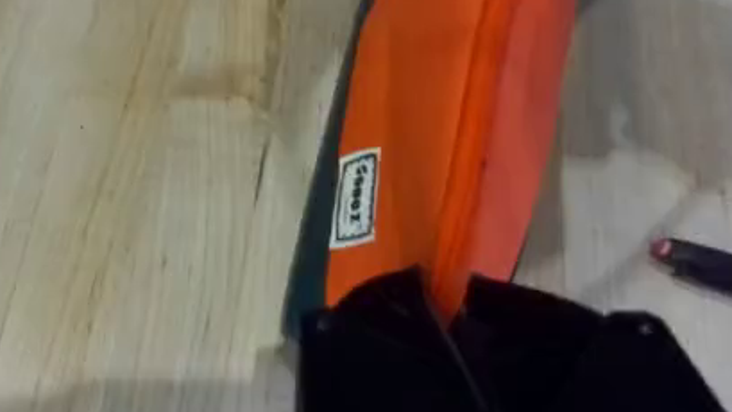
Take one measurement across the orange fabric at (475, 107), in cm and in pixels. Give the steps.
Real size ≈ 6.6 cm
Opposite edges: (351, 86), (554, 121)
Apparent size = √((554 − 351)² + (121 − 86)²) = 206 px
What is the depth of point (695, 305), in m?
0.280
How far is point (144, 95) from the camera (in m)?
0.300
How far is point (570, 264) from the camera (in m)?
0.283
